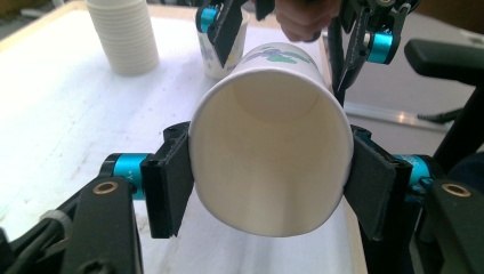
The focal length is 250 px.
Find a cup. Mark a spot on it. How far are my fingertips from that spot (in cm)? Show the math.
Where the fingertips would meet: at (263, 153), depth ≈ 11.4 cm
Cup: at (271, 137), depth ≈ 15.2 cm
Ahead = object depth − fingertip depth = 15.2 − 11.4 = 3.8 cm
Right of the fingertips ≈ 0.8 cm
Down from the fingertips ≈ -0.7 cm
Total distance = √(ahead² + right² + down²) = √(3.8² + 0.8² + (-0.7)²) = 3.9 cm
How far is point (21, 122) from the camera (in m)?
0.288
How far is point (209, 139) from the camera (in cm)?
10.6
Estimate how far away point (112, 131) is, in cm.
28.3
